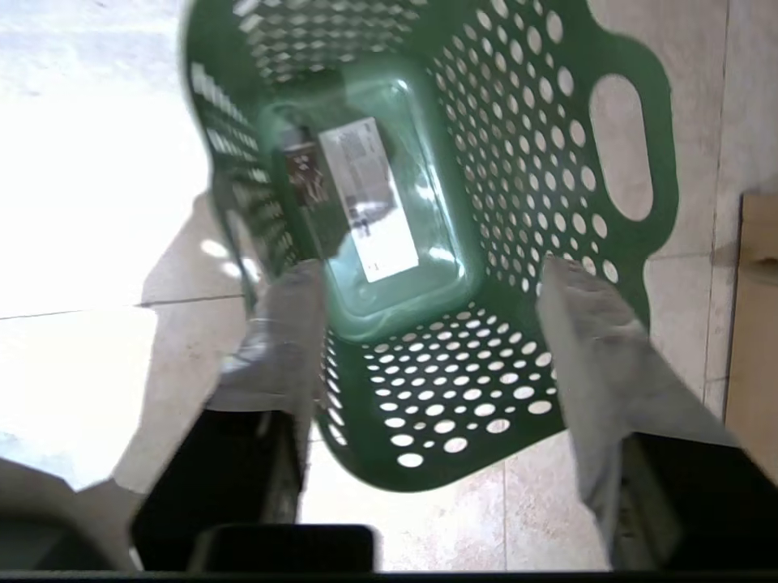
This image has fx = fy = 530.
**I need the laundry basket located at 469,75 at the white tag. Do I move it left or right in the picture? Answer in JSON.**
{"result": "left"}

**Hey, can you tell me if the white tag is narrower than 41 millimeters? Answer in JSON.**
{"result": false}

